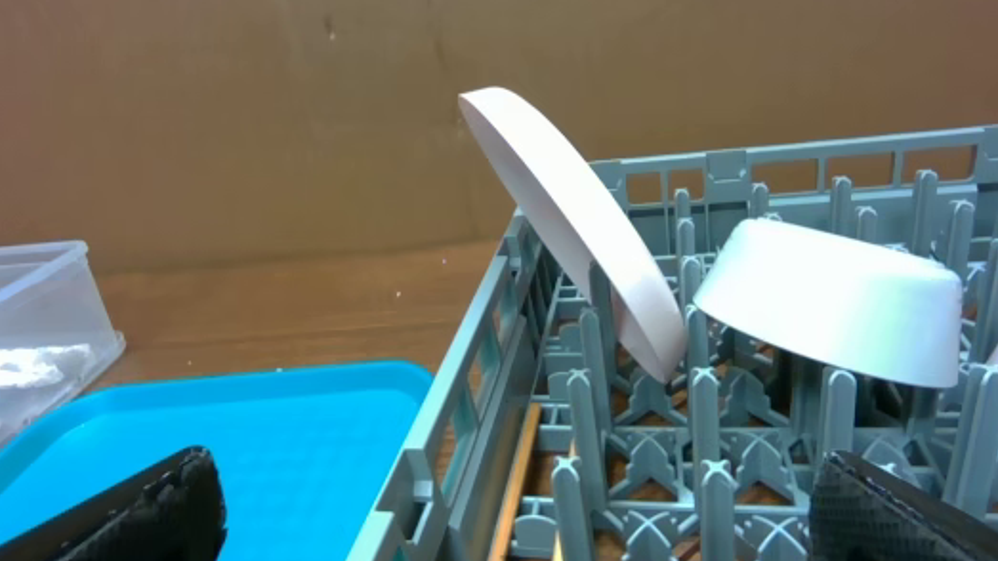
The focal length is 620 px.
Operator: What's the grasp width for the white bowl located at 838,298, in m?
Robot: 0.054
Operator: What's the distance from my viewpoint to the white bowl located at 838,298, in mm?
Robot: 248
